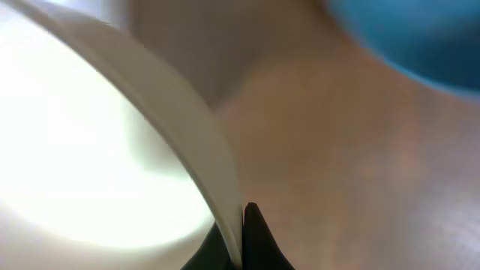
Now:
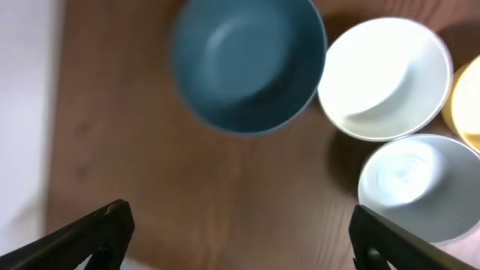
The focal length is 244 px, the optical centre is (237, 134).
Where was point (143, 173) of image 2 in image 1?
[230, 146]
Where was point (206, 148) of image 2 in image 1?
[347, 118]
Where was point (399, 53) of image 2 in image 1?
out of view
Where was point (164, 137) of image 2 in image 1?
[269, 92]
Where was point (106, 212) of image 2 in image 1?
on the gripper
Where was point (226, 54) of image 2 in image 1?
out of view
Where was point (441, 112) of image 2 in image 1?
out of view
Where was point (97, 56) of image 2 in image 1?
out of view
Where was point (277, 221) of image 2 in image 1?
out of view
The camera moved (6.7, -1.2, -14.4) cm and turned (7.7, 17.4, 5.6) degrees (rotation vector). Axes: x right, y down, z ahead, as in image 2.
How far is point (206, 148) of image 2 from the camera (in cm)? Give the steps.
Match in image 1: (347, 118)
Lens distortion: small
Corrected for the turn = (347, 118) rotated by (-7.7, -17.4, -5.6) degrees = (266, 145)
Shift in x = 266 - 206 = 60 px
Pixels from centre = 266 - 237 = 29 px
Depth = (focal length * move right - pixels from centre * move ahead) / shift = (244 * 6.7 - 29 * (-14.4)) / 60 = (1634.8 - (-417.6)) / 60 = 2052.4 / 60 = 34.2 cm
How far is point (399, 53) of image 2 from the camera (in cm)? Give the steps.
Match in image 1: out of view, so can't triangulate
Depth ~ 26.1 cm
